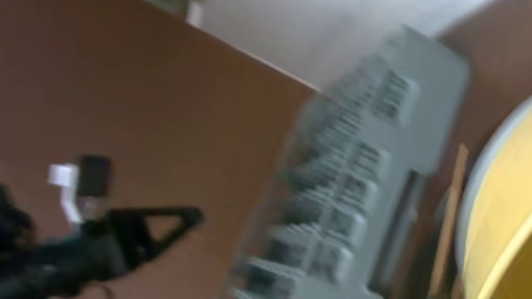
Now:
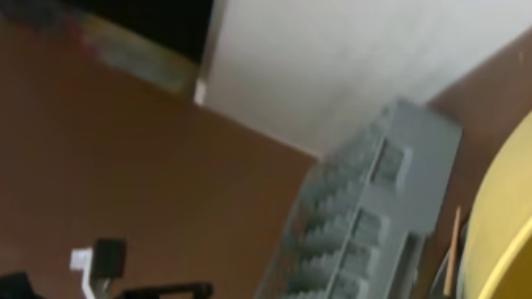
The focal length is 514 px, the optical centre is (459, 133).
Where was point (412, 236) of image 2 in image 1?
[413, 173]
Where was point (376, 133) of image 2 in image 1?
[379, 66]
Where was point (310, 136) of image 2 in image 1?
[309, 67]
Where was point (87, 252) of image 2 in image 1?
[69, 168]
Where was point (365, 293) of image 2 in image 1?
[361, 228]
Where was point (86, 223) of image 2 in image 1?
[76, 142]
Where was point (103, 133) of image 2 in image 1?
[93, 50]
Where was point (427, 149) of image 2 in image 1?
[432, 83]
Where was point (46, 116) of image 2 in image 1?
[32, 28]
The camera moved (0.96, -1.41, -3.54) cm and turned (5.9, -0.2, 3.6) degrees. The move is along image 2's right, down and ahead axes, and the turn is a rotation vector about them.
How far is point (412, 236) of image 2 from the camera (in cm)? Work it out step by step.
Match in image 1: (413, 173)
Lens distortion: small
Without the rotation = (413, 173) rotated by (-5.9, 0.2, -3.6) degrees = (419, 230)
Parallax in x = 419 - 412 = 7 px, too small to triangulate
Depth ≈ 63.7 cm
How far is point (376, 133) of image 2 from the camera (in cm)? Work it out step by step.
Match in image 1: (379, 66)
Lens distortion: small
Without the rotation = (379, 66) rotated by (-5.9, 0.2, -3.6) degrees = (379, 124)
Parallax in y = 124 - 133 = -9 px, too small to triangulate
Depth ≈ 77.0 cm
